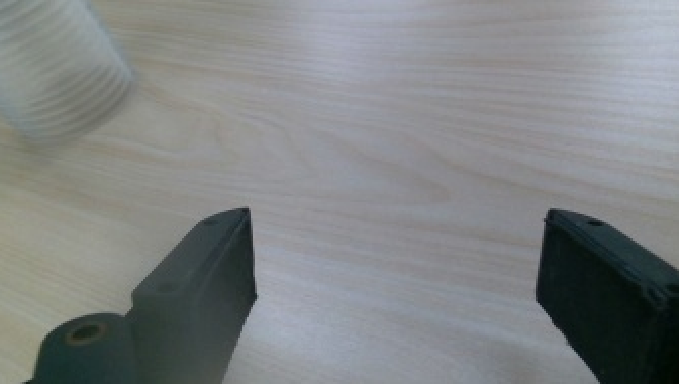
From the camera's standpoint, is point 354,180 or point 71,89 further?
point 71,89

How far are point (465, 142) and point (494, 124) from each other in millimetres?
16

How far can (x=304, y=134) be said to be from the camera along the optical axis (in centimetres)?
20.0

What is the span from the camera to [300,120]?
8.17 inches

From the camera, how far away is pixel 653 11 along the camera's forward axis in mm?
208

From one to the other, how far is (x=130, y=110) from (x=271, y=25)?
9.4 cm

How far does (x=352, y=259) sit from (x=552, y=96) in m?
0.113

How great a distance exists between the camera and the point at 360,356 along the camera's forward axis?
5.25 inches

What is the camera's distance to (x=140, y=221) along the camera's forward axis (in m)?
0.187

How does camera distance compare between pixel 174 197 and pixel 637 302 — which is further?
pixel 174 197

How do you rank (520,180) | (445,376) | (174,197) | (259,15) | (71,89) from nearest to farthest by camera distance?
(445,376) → (520,180) → (174,197) → (71,89) → (259,15)

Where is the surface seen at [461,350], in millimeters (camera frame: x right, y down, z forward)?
(37, 48, 128)

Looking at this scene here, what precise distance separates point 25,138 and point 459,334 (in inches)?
9.51

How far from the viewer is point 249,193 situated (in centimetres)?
18.5

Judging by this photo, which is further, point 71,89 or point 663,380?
point 71,89

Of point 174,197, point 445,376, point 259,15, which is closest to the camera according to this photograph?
point 445,376

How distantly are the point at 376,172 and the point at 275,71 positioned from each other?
0.093 meters

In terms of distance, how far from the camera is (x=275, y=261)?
0.161 metres

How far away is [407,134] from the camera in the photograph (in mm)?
188

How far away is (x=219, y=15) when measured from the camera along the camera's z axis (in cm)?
28.6

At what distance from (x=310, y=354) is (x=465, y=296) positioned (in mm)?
53

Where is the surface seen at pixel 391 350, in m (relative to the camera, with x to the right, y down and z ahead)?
(0.016, 0.049, 0.133)

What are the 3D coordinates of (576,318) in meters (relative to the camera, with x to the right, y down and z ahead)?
(0.047, 0.025, 0.084)
